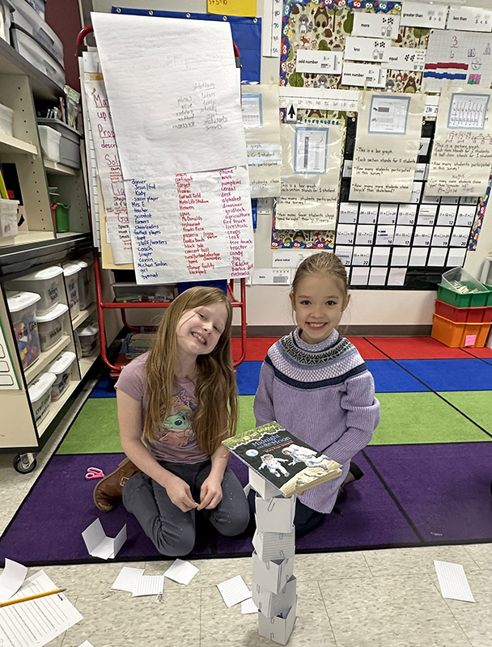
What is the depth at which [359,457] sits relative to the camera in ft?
4.86

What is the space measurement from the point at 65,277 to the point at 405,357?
2146 mm

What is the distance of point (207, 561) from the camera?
1.02 metres

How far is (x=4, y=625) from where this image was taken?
2.78 ft

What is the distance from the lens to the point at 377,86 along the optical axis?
2.31 meters

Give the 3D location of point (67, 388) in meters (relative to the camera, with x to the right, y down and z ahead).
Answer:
(-0.86, 0.31, 1.76)

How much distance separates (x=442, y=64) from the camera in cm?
230

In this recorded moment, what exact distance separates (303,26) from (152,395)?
2368mm

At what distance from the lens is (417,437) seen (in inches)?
63.8

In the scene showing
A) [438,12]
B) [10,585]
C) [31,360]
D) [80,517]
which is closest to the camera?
[10,585]

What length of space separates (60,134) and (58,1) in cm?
89

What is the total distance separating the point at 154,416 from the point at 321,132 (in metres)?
2.14

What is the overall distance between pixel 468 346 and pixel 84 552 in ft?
8.94

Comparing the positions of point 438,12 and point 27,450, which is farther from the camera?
point 438,12

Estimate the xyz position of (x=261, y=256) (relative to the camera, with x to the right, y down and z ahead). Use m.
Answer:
(0.11, -0.48, 2.61)

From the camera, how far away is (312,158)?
2.39m

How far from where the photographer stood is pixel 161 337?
1.01m

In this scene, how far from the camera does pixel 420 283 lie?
2787mm

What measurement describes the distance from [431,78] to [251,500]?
8.84 feet

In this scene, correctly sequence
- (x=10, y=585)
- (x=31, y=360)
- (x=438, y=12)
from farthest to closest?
(x=438, y=12) > (x=31, y=360) > (x=10, y=585)

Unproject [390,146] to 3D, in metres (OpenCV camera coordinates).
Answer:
(0.96, -1.17, 2.42)

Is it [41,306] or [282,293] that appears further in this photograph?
[282,293]

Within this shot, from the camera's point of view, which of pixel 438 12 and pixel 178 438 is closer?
pixel 178 438
